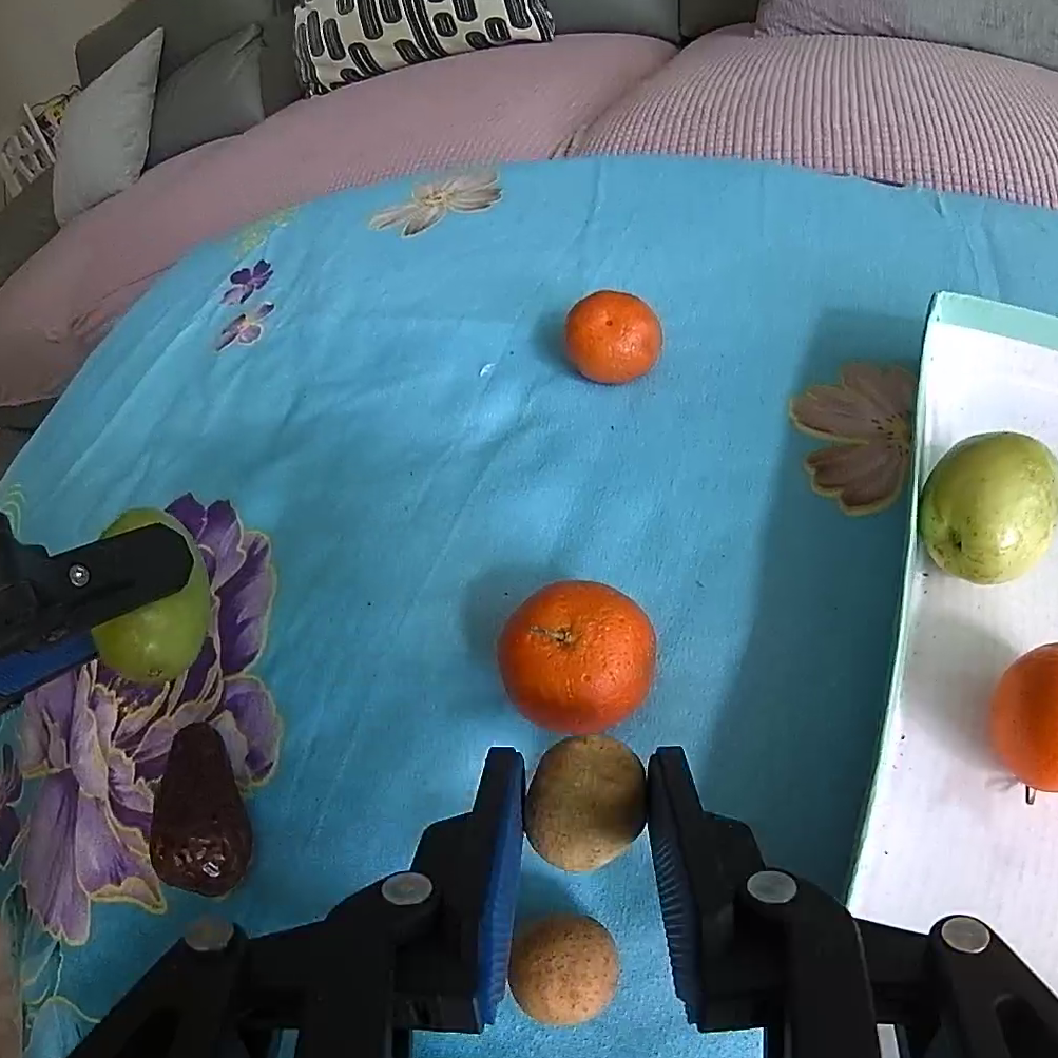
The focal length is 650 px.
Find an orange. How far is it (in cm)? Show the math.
Position in the image: (578, 654)
Edge pixels: (498, 657), (655, 657)
Span in pixels = 655 - 498 = 157 px
Actual span ≈ 3.7 cm
Distance = focal length × actual span / span in pixels = 650 × 3.7 / 157 = 15.3 cm
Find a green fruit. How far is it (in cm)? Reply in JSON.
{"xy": [994, 492], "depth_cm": 13.0}
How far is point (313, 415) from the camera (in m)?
0.26
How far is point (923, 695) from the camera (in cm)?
14.6
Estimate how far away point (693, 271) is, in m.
0.25
